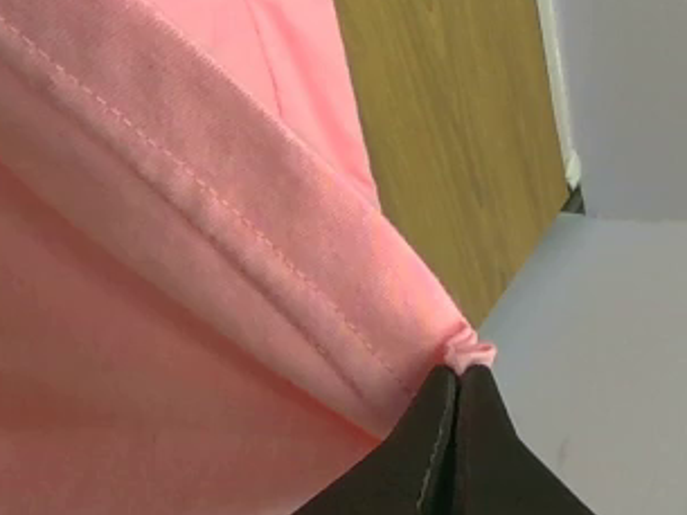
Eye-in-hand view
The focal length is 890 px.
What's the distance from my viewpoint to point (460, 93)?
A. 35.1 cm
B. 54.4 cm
B. 54.4 cm
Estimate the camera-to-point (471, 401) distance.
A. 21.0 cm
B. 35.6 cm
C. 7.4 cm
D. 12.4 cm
D. 12.4 cm
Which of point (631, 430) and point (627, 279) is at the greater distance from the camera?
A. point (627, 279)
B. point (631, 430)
A. point (627, 279)
